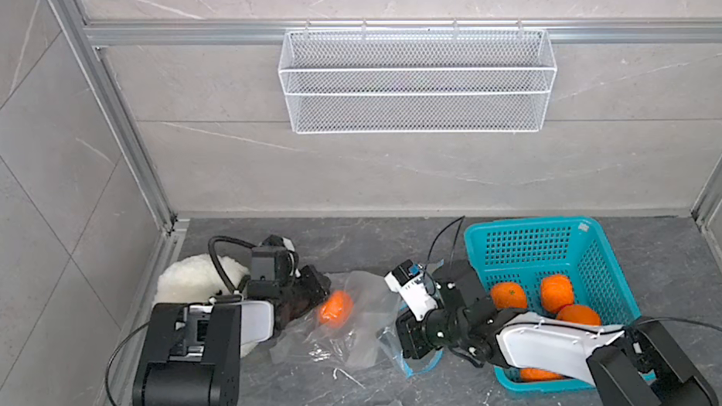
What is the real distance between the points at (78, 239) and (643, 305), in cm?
102.8
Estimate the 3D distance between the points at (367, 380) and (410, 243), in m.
0.327
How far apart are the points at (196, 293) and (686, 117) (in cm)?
94.2
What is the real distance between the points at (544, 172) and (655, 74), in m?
0.274
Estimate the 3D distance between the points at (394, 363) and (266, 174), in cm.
53.4
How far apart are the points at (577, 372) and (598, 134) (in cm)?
63.2
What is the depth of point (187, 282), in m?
0.857
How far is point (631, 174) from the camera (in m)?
1.184
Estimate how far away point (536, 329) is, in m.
0.699
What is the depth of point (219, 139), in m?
1.117
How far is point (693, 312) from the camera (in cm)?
107.0
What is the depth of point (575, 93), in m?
1.045
